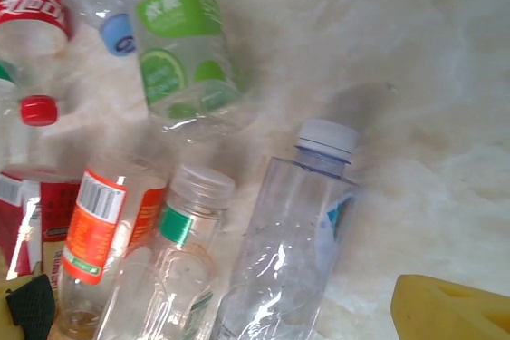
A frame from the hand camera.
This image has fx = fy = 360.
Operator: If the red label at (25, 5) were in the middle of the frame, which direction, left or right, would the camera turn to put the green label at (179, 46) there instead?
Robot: Right
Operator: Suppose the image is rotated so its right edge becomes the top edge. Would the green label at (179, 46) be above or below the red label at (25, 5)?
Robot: Above
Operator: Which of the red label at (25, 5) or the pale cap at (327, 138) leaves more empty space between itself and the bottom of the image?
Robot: The red label
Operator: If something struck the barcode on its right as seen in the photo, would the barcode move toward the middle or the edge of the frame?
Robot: The edge
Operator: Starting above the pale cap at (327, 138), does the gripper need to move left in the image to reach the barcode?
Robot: Yes
